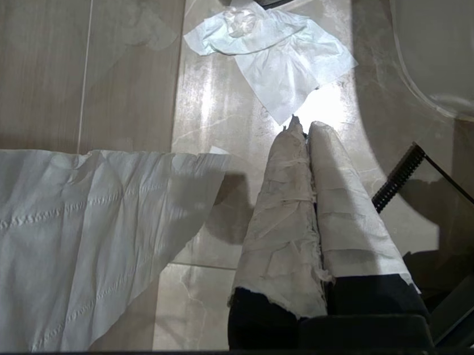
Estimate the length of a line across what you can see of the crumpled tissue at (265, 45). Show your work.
True size ≈ 19.8 cm
Opposite edges: (224, 10), (316, 88)
Size in pixels = sqrt((316 - 224)^2 + (88 - 10)^2) = 121 px
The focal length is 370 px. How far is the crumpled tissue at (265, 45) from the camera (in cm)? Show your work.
Distance from the camera = focal length * true size / size in pixels = 370 * 19.8 / 121 = 60.5 cm
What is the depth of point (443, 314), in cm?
42.2
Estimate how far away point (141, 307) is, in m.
0.55
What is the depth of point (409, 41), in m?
0.56
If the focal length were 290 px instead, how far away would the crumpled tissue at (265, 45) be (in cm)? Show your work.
Distance from the camera = focal length * true size / size in pixels = 290 * 19.8 / 121 = 47.5 cm
